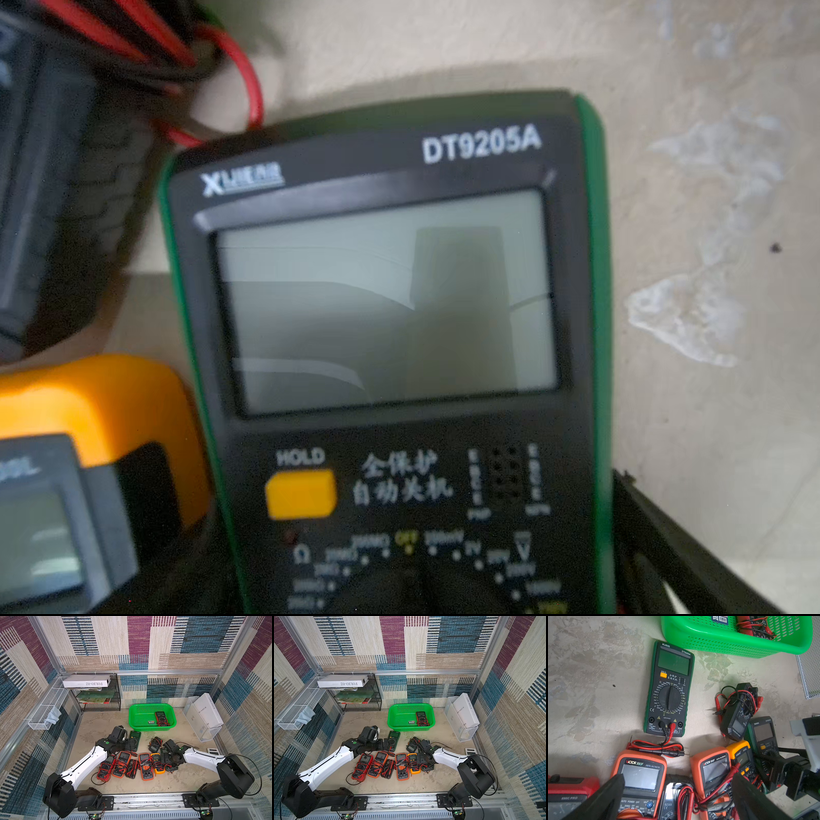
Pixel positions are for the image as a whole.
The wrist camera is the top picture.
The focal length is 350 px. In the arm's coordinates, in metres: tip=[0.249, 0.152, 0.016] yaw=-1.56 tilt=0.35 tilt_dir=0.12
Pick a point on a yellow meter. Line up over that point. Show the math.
Yellow meter: pixel (53, 403)
Where the gripper would land: (436, 501)
Gap right in the image ≈ -0.077 m
Gap up in the image ≈ 0.034 m
Image right, in the arm's axes = (cos(yaw), sin(yaw)) = (cos(-1.56), sin(-1.56)) = (0.011, -1.000)
Image up, in the arm's axes = (-sin(yaw), cos(yaw)) = (1.000, 0.011)
Move = gap right × image right + gap up × image up = -0.077 × (0.011, -1.000) + 0.034 × (1.000, 0.011) = (0.033, 0.077) m
Target = tip + move = (0.249, 0.152) + (0.033, 0.077) = (0.282, 0.229) m
Distance to move = √(0.033² + 0.077²) = 0.084 m
Lined up already (within 0.02 m)? 0.084 ≥ 0.02, so no
